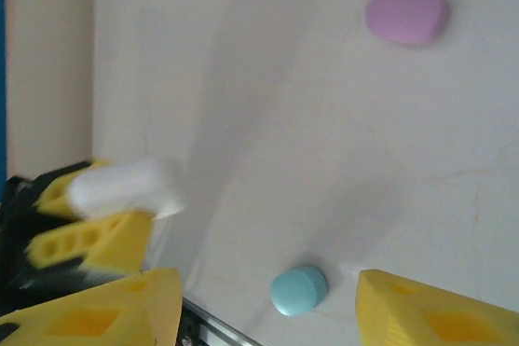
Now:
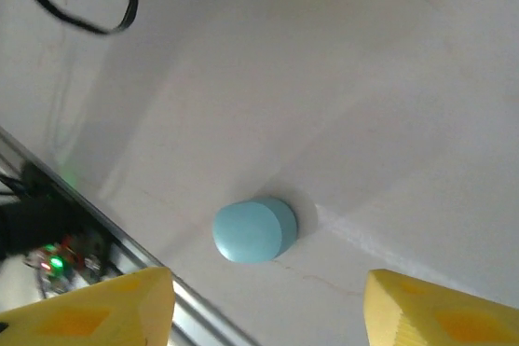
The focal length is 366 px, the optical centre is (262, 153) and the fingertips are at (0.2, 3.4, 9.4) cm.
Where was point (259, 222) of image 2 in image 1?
[300, 284]
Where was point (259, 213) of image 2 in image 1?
[299, 277]
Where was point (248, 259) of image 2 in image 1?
[297, 312]
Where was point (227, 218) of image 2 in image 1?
[279, 285]
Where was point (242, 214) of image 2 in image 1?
[288, 280]
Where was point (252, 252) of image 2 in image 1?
[299, 306]
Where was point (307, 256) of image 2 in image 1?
[337, 303]
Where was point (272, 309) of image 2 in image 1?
out of view
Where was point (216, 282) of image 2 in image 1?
[280, 337]
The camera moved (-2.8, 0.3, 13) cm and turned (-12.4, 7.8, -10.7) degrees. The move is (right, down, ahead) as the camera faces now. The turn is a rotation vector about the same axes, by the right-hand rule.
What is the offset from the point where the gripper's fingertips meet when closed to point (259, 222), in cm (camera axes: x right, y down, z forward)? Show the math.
In image 1: (300, 284)
Lens distortion: small
Without the rotation = (300, 284) rotated by (12.4, -7.8, 10.7) degrees = (233, 200)
Disparity in x = 233 - 259 = -26 px
Pixels from centre = 233 - 262 = -29 px
Depth = (focal length · move right - pixels from centre · move ahead) / disparity = (366 · (-2.8) - (-29) · 13) / (-26) = (-1024.8 - (-377)) / (-26) = -647.8 / (-26) = 24.9 cm
Right of the camera = (x - centre x) · depth / focal length = (259 - 262) · 24.9 / 366 = -0.2 cm
Down from the camera = (y - centre y) · depth / focal length = (222 - 153) · 24.9 / 366 = 4.7 cm
Offset = (right, down, depth) - fingertips = (-0.2, 4.7, 24.9) - (0.2, 3.4, 9.4) = (-0.4, 1.3, 15.5) cm
Is that point where the fingertips would close? no
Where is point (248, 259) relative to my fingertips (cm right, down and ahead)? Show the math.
In image 1: (297, 312)
Lens distortion: small
Without the rotation = (297, 312) rotated by (12.4, -7.8, 10.7) degrees = (225, 224)
Disparity in y = 224 - 259 = -35 px
Pixels from centre = 224 - 153 = 71 px
Depth = (focal length · move down - pixels from centre · move ahead) / disparity = (366 · 0.3 - 71 · 13) / (-35) = (109.8 - 923) / (-35) = -813.2 / (-35) = 23.2 cm
Right of the camera = (x - centre x) · depth / focal length = (248 - 262) · 23.2 / 366 = -0.9 cm
Down from the camera = (y - centre y) · depth / focal length = (259 - 153) · 23.2 / 366 = 6.7 cm
Offset = (right, down, depth) - fingertips = (-0.9, 6.7, 23.2) - (0.2, 3.4, 9.4) = (-1.1, 3.3, 13.8) cm
Is that point where the fingertips would close? no
